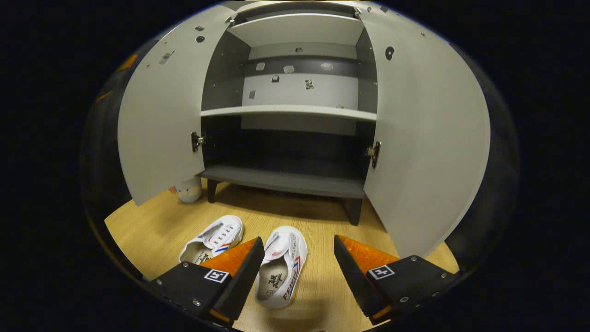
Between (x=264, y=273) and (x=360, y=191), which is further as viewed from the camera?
(x=360, y=191)

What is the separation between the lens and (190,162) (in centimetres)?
34.1

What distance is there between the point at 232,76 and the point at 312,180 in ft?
1.839

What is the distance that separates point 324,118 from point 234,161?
1.237 feet

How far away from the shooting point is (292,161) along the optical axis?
51.7 cm

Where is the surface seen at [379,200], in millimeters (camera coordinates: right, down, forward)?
(154, 64, 233)

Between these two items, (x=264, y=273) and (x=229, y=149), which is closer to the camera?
(x=264, y=273)

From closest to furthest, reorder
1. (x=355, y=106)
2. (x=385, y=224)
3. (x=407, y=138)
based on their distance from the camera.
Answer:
(x=407, y=138)
(x=385, y=224)
(x=355, y=106)

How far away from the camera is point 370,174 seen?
28.9 cm

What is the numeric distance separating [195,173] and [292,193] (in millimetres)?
338

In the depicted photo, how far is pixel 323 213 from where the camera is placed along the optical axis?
413 millimetres

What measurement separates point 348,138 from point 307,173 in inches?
10.24

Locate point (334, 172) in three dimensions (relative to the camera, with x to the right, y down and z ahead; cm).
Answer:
(11.8, 0.9, 43.1)

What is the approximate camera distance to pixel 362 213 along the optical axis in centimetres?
40.9

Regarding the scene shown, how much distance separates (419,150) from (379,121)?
0.145m

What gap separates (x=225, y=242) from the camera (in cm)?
22.8

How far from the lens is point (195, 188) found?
39.1 centimetres

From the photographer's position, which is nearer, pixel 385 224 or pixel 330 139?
pixel 385 224

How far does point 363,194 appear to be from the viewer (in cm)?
30.7

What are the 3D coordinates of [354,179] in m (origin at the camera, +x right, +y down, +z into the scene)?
(0.164, 0.030, 0.383)

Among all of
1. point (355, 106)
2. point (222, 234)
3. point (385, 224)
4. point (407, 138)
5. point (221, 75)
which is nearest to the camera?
point (407, 138)

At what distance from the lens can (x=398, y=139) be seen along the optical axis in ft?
0.611

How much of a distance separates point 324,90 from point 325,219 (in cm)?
54.8
